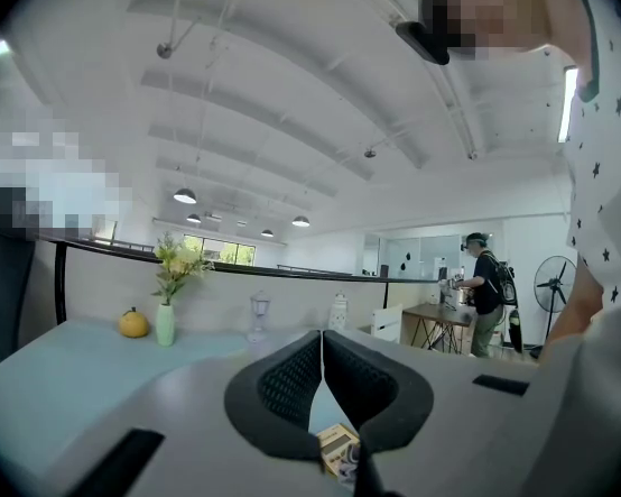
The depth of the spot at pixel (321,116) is 102.6 in.
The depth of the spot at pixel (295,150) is 142.9 in.
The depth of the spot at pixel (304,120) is 109.1 in.
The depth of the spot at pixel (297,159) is 155.5 in.
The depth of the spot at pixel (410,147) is 110.5 in.
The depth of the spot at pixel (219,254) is 191.6 in.
